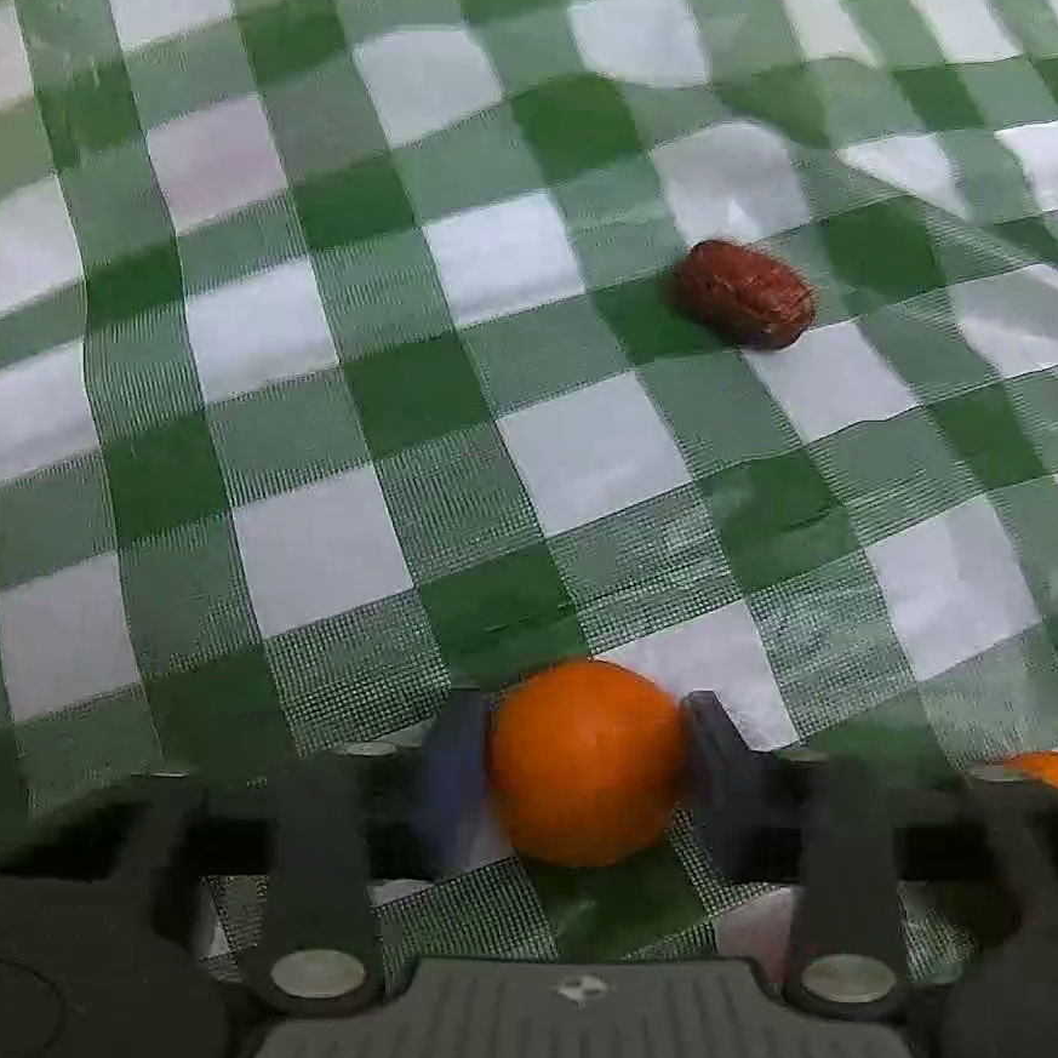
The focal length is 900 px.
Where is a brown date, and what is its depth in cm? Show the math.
Position in the image: (744, 293)
Edges: (683, 255), (803, 333)
Size in the image = sqrt((803 - 683)^2 + (333 - 255)^2) = 143 px
Actual size ≈ 3.3 cm
Distance from the camera = focal length * actual size / size in the image = 900 * 3.3 / 143 = 20.8 cm
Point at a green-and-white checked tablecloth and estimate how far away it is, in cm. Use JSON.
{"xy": [326, 194], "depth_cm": 21.5}
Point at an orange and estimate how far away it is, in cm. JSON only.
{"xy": [587, 764], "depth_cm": 13.5}
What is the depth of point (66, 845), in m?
0.074
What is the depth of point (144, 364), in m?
0.194
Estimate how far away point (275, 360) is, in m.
0.197
